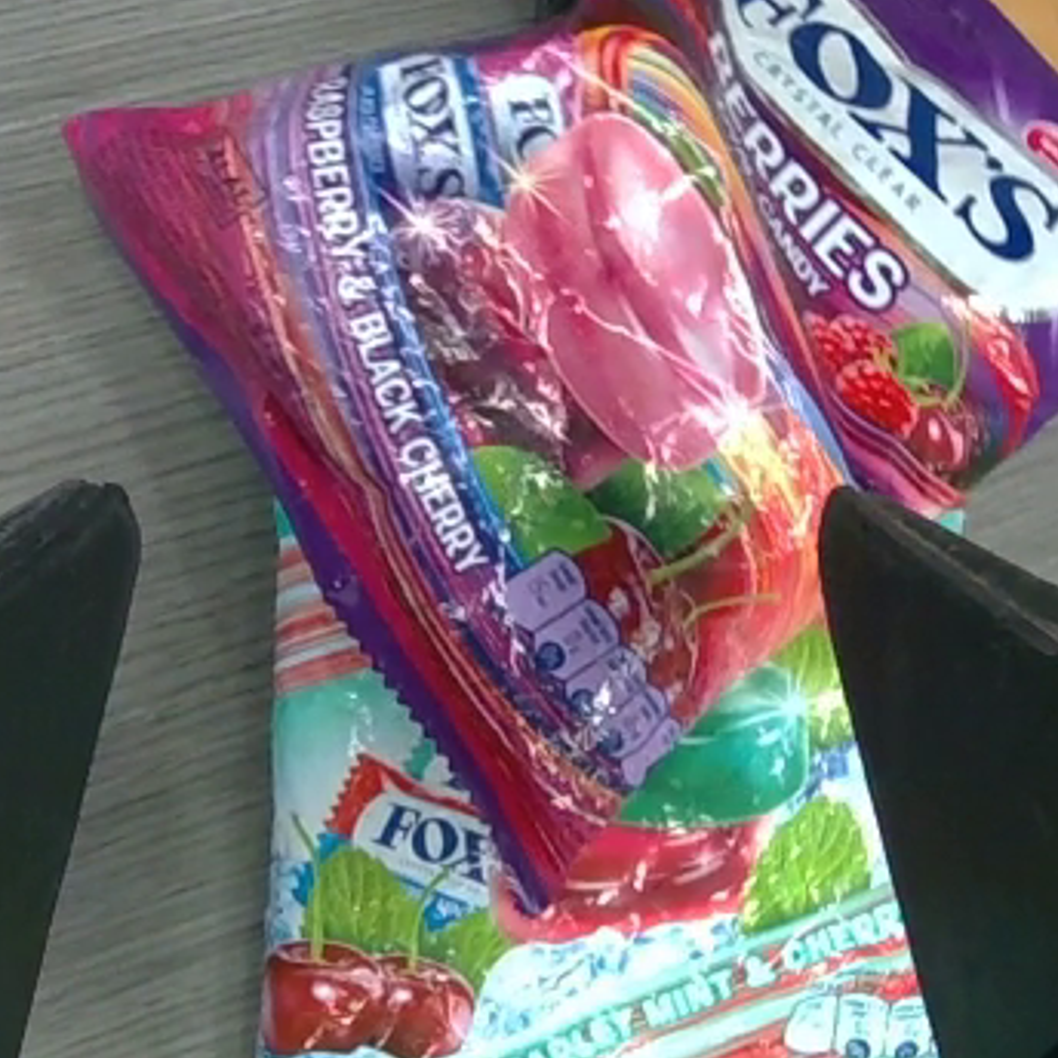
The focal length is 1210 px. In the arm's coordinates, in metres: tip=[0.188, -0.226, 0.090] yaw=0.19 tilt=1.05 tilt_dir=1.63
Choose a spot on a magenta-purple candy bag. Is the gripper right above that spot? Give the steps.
Magenta-purple candy bag: pixel (530, 407)
Going straight down, the gripper lands at: (441, 532)
Offset right in the image ≈ 0.011 m
Offset up in the image ≈ 0.017 m
Image right, in the arm's axes = (cos(yaw), sin(yaw)) = (cos(0.19), sin(0.19)) = (0.982, 0.189)
Image up, in the arm's axes = (-sin(yaw), cos(yaw)) = (-0.189, 0.982)
Move = offset right · image right + offset up · image up = 0.011 · (0.982, 0.189) + 0.017 · (-0.189, 0.982) = (0.008, 0.019) m
Target = tip + move = (0.188, -0.226) + (0.008, 0.019) = (0.196, -0.207) m
Length of the move = √(0.008² + 0.019²) = 0.021 m
Lined up (within 0.02 m)? 0.021 ≥ 0.02, so no
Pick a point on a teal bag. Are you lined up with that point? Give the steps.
Teal bag: pixel (530, 988)
Going straight down, the gripper lands at: (441, 532)
Offset right in the image ≈ 0.021 m
Offset up in the image ≈ -0.072 m
Image right, in the arm's axes = (cos(yaw), sin(yaw)) = (cos(0.19), sin(0.19)) = (0.982, 0.189)
Image up, in the arm's axes = (-sin(yaw), cos(yaw)) = (-0.189, 0.982)
Move = offset right · image right + offset up · image up = 0.021 · (0.982, 0.189) + (-0.072) · (-0.189, 0.982) = (0.034, -0.067) m
Target = tip + move = (0.188, -0.226) + (0.034, -0.067) = (0.222, -0.293) m
Length of the move = √(0.034² + (-0.067)²) = 0.075 m
Lined up (within 0.02 m)? 0.075 ≥ 0.02, so no
